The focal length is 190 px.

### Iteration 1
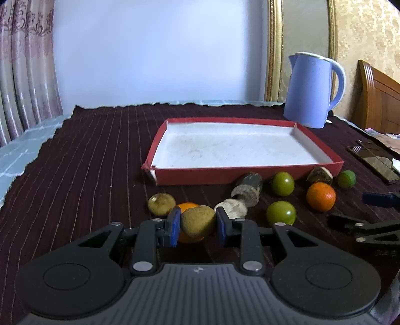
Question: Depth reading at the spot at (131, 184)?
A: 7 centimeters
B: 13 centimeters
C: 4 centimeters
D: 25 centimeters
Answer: D

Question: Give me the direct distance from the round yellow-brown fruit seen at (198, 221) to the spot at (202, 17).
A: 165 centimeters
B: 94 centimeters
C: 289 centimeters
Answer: B

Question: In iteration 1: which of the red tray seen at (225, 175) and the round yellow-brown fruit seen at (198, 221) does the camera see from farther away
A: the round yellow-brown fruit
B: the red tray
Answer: B

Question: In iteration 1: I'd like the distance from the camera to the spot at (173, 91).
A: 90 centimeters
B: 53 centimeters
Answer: A


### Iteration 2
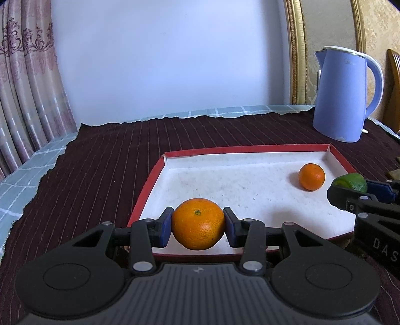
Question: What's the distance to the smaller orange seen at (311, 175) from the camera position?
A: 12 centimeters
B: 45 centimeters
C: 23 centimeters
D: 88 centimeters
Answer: C


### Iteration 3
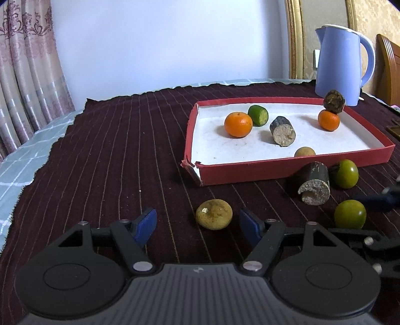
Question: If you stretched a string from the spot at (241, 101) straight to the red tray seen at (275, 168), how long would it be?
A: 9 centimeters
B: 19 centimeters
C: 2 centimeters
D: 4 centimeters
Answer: B

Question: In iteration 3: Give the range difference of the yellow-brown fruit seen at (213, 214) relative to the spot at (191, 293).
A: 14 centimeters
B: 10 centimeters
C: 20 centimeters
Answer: B

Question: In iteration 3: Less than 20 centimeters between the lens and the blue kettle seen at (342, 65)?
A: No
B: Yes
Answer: A

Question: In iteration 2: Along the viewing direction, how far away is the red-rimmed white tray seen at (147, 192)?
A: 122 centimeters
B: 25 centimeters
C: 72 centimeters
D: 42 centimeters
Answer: B

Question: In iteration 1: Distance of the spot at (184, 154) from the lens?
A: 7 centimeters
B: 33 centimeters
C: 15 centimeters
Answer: B

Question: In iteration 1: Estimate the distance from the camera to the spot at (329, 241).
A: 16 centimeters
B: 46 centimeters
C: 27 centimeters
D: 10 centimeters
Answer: A

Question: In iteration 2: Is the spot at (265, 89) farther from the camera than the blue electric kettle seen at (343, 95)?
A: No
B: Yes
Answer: B

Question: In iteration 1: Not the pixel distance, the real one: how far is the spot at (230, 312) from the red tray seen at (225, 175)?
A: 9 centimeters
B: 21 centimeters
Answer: B

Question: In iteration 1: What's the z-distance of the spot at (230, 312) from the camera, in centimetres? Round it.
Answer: 4 centimeters

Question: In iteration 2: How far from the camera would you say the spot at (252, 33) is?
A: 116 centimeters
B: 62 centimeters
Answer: B

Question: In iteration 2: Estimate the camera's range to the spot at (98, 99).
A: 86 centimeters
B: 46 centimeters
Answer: A

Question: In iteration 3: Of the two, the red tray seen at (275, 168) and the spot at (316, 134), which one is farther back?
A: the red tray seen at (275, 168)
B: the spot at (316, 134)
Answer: B

